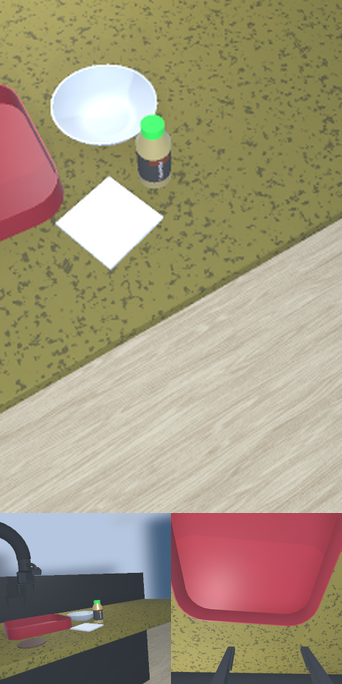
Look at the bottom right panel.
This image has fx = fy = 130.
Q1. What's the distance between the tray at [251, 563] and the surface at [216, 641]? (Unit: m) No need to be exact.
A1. About 0.24 m.

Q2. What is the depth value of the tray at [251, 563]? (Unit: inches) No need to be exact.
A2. About 10 in.

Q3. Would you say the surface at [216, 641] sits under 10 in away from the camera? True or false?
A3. False.

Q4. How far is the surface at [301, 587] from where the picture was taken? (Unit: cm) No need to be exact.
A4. About 27 cm.

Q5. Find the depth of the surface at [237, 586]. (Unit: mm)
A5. About 266 mm.

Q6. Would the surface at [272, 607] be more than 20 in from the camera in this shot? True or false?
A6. False.

